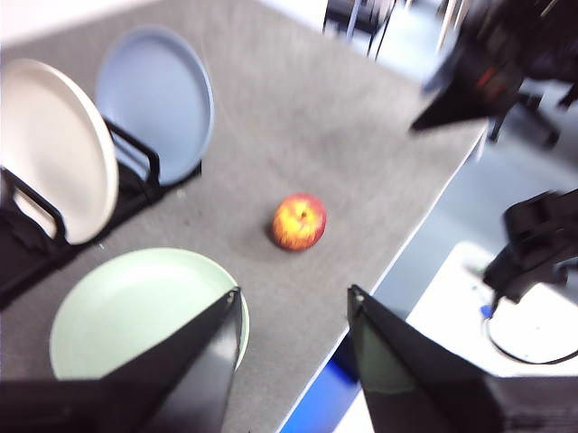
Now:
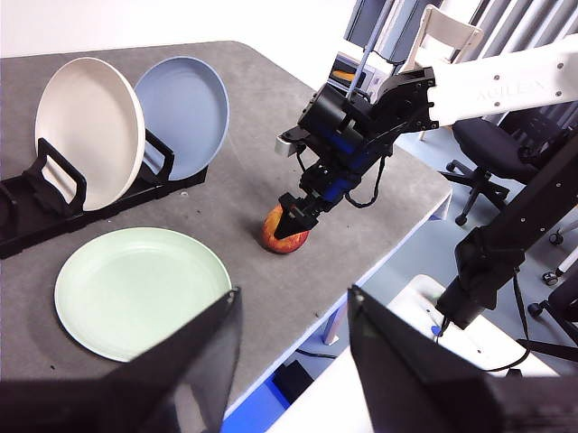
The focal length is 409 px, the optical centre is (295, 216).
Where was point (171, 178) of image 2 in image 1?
[162, 181]
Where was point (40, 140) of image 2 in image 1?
[4, 172]
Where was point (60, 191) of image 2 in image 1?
[40, 224]
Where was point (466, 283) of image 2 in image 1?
[518, 259]
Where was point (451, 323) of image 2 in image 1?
[503, 298]
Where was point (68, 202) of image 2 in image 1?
[51, 237]
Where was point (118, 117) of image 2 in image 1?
[80, 131]
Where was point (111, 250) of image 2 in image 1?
[107, 285]
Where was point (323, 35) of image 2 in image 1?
out of view
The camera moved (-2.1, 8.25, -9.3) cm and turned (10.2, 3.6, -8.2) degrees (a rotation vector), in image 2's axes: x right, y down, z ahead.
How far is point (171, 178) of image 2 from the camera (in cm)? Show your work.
In image 1: (162, 181)
Lens distortion: small
With the camera's turn undone = (162, 181) rotated by (-10.2, -3.6, 8.2) degrees = (135, 233)
Disparity in y = 233 - 178 = 55 px
Pixels from centre = 233 - 216 = 17 px
Depth = (focal length * move down - pixels from centre * move ahead) / disparity = (409 * 8.25 - 17 * (-9.3)) / 55 = (3374.25 - (-158.1)) / 55 = 3532.35 / 55 = 64.2 cm
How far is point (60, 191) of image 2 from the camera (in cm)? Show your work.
In image 1: (40, 224)
Lens distortion: small
With the camera's turn undone = (40, 224) rotated by (-10.2, -3.6, 8.2) degrees = (-4, 259)
Disparity in y = 259 - 191 = 68 px
Pixels from centre = 259 - 216 = 43 px
Depth = (focal length * move down - pixels from centre * move ahead) / disparity = (409 * 8.25 - 43 * (-9.3)) / 68 = (3374.25 - (-399.9)) / 68 = 3774.15 / 68 = 55.5 cm
